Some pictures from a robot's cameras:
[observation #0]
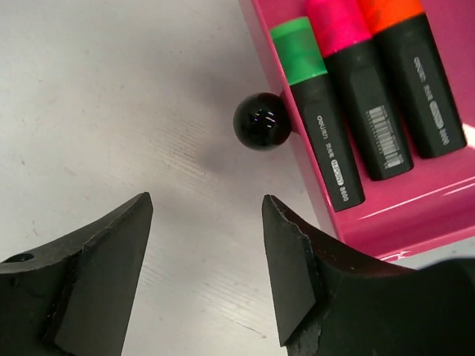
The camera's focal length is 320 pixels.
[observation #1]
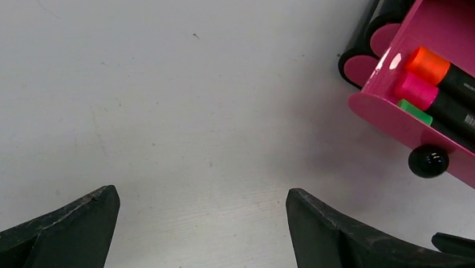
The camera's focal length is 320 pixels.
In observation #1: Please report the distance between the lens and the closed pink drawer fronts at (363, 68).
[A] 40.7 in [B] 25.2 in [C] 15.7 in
C
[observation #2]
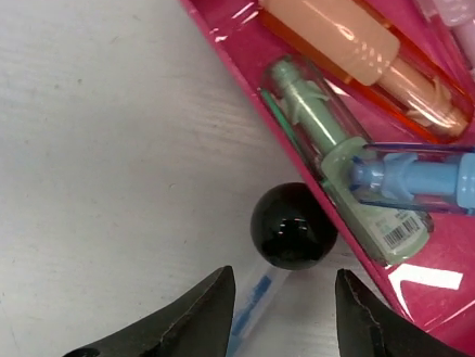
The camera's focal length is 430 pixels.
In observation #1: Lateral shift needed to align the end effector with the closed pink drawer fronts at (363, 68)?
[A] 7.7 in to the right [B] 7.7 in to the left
A
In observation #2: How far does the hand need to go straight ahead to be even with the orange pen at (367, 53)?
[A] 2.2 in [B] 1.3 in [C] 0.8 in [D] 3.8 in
A
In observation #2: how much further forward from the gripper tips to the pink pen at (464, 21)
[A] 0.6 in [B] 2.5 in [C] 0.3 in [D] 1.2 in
B
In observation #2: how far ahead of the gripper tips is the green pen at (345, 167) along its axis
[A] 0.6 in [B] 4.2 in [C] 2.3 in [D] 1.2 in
D
